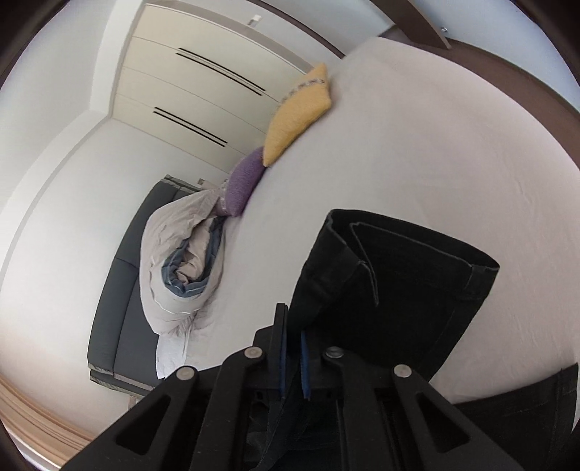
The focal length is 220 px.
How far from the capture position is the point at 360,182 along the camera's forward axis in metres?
0.36

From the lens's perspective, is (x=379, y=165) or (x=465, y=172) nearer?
(x=465, y=172)

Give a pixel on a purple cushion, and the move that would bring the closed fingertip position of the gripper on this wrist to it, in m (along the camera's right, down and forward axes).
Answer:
[243, 185], offset (-0.199, -0.322, 0.772)

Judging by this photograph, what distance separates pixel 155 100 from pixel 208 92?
558 mm

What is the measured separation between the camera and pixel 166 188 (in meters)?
1.68

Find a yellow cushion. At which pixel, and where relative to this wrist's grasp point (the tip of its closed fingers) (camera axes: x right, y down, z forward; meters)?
[301,112], offset (0.036, -0.491, 0.491)

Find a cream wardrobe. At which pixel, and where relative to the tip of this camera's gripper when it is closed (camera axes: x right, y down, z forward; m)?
[189, 83], offset (-0.887, -1.516, 1.248)

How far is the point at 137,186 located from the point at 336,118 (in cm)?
195.1

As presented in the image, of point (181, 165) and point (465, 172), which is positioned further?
point (181, 165)

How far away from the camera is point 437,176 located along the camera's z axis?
228 mm

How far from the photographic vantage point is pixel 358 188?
359 mm

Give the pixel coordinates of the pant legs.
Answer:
(392, 283)

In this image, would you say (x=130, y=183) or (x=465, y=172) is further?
(x=130, y=183)

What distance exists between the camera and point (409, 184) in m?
0.27

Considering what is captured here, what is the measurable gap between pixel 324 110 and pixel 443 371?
0.71m

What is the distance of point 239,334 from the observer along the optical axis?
54.3 centimetres

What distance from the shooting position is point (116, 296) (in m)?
1.18

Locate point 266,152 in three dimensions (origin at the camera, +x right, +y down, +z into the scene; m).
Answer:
(-0.093, -0.392, 0.804)

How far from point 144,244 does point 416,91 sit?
121.2cm

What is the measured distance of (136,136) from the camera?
1.69m

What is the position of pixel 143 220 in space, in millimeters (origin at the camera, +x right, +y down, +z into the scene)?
(-1170, -255, 1477)
